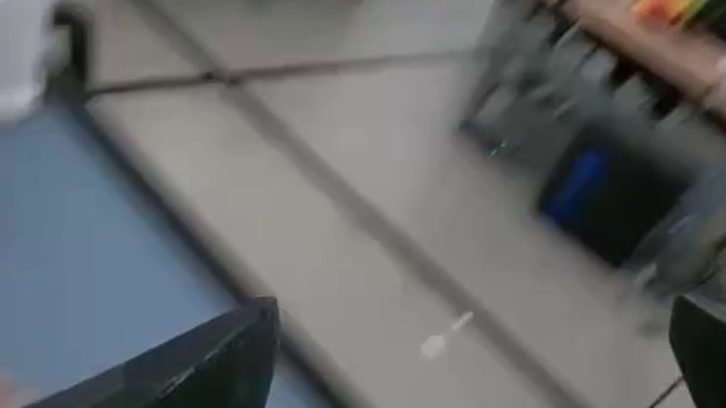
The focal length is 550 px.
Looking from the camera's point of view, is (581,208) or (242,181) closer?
(242,181)

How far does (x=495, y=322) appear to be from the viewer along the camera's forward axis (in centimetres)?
181.7

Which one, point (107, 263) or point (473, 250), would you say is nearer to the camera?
point (107, 263)

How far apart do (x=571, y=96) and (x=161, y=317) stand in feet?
8.229

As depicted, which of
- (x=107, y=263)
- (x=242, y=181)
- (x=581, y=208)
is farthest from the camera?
(x=581, y=208)

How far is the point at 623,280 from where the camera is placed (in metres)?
2.266

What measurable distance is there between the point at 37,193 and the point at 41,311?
0.127m

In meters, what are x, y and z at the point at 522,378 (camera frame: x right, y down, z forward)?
(0.508, 0.557, 1.675)

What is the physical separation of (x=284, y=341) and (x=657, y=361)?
1973 mm

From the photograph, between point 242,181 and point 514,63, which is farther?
point 514,63

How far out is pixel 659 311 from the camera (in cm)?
219.0

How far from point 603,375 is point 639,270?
29.80 inches

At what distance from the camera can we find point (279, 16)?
116.20 inches

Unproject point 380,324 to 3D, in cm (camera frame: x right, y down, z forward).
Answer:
(5.7, 36.7, 165.2)

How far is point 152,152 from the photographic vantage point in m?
1.877

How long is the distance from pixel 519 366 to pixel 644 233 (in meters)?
0.948

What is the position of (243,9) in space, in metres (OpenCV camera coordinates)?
(-0.589, -0.979, 2.857)

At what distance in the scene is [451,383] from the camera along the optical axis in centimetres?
157.7

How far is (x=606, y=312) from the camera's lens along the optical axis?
205.8 cm

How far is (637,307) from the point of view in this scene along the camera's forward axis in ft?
7.069

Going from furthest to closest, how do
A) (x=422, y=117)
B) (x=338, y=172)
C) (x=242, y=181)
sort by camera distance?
(x=422, y=117) > (x=338, y=172) > (x=242, y=181)

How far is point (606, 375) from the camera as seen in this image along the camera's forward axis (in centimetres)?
180.7

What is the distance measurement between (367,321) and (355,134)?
982 millimetres
